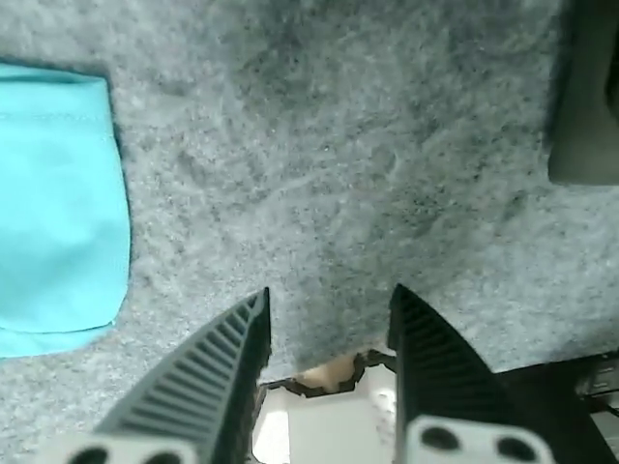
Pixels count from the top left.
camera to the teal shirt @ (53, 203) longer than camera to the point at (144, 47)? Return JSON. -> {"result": true}
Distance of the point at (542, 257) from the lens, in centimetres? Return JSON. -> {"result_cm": 19.5}
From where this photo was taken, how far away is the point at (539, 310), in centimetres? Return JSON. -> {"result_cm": 21.9}
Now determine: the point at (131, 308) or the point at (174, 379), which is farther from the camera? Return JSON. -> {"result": "point at (131, 308)"}
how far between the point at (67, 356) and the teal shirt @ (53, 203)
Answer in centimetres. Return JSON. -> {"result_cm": 9.6}
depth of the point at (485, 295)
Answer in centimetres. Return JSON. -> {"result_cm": 20.8}
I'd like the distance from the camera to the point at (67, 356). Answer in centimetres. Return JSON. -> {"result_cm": 20.9}
